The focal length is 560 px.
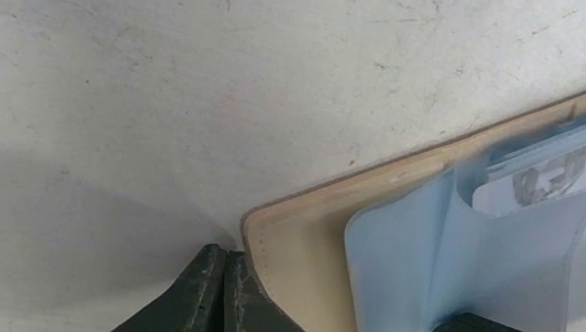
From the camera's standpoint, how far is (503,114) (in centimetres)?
16.4

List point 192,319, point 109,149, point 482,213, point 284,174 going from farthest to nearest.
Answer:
point 482,213 → point 284,174 → point 109,149 → point 192,319

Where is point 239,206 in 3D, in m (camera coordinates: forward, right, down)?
(0.144, -0.014, 0.011)

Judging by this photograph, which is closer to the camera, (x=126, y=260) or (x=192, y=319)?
(x=192, y=319)

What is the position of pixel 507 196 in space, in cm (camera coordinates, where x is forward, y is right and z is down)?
(17.1, 6.3, 0.9)

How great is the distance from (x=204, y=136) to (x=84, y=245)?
3.9 centimetres

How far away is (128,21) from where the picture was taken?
0.109 metres

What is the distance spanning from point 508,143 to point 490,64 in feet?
0.087

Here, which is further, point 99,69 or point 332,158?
point 332,158

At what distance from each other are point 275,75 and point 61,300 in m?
0.077

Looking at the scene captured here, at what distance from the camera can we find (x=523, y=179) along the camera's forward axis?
0.554 ft

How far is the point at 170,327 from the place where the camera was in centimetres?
8.8

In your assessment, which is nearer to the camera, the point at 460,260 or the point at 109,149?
the point at 109,149

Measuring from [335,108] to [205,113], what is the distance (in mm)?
33

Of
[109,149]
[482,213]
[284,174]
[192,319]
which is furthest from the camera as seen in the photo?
[482,213]

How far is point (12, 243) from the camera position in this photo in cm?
12.3

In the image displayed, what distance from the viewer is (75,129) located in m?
0.116

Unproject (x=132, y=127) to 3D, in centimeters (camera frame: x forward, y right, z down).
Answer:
(12.1, -3.5, -0.8)

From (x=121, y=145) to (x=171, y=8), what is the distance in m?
0.032

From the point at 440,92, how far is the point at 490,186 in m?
0.035

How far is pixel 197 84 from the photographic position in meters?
0.122

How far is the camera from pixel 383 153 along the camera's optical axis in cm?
15.4

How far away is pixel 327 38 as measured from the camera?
129 mm
